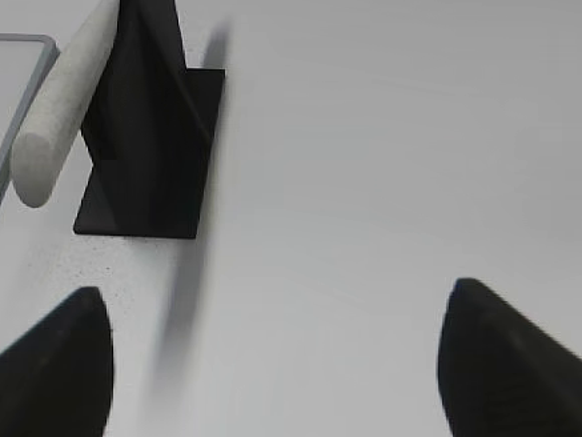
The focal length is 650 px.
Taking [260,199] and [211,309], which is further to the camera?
[260,199]

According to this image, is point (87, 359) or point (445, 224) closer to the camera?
point (87, 359)

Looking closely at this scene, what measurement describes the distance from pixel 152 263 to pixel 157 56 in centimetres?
12.8

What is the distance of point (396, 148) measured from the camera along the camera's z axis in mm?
466

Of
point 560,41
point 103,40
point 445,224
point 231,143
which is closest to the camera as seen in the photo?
point 103,40

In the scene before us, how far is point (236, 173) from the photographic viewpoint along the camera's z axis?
1.486 ft

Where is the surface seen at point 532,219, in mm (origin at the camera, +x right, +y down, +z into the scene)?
(158, 0, 431)

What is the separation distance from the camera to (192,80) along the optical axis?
0.50 metres

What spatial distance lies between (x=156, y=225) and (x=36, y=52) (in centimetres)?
20.2

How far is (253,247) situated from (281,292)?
0.04 meters

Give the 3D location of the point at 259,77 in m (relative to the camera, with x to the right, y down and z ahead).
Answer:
(-0.025, -0.110, 0.510)

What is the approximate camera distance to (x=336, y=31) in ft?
1.78

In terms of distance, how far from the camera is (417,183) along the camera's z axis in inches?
17.63

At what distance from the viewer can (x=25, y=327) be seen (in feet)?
1.26

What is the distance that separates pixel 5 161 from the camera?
455mm

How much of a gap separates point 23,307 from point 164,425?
0.381ft

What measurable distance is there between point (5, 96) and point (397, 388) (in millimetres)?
352

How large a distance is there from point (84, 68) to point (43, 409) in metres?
0.24

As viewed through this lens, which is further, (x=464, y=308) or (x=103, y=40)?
(x=103, y=40)

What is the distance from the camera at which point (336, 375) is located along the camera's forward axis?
1.208 ft

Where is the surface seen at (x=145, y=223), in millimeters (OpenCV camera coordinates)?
(-94, 3, 422)

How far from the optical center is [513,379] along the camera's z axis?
0.09 m

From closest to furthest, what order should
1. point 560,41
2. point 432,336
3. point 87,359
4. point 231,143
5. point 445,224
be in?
point 87,359, point 432,336, point 445,224, point 231,143, point 560,41
